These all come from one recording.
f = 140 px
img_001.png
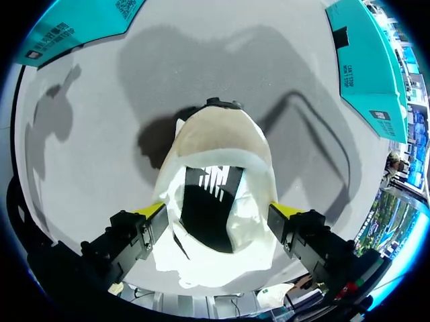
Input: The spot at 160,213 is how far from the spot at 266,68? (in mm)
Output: Approx. 208 mm
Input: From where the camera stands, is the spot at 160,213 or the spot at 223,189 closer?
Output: The spot at 160,213
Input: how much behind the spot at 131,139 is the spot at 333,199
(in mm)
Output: Approx. 85 mm
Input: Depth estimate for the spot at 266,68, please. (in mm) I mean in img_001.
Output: Approx. 165 mm
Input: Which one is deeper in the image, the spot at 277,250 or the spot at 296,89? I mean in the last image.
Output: The spot at 277,250
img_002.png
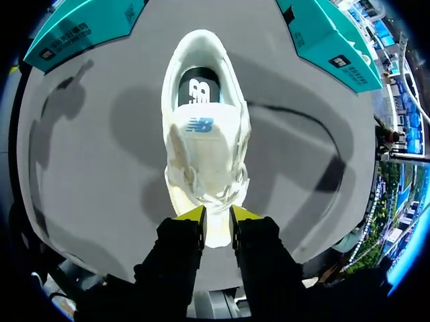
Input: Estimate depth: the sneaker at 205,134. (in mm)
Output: Approx. 117 mm
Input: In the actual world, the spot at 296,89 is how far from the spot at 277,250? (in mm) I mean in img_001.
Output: Approx. 330 mm
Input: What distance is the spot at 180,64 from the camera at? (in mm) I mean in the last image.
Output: Approx. 137 mm
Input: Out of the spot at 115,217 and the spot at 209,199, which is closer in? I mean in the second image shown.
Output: The spot at 209,199
